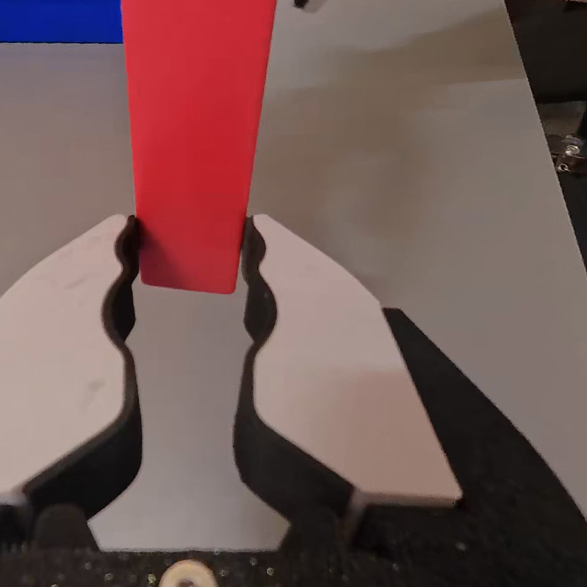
Is the camera more than 180 millimetres away from the red block near (198,97)? Reply YES or NO. NO.
distance from the point at (60,320) to the point at (209,0)? In mm, please. approx 65 millimetres
How far is the point at (48,491) from me, looking through this camera? In mm, please. Close to 60 millimetres.
Which has more distance from the camera: the point at (47,63) or the point at (153,124)? the point at (47,63)
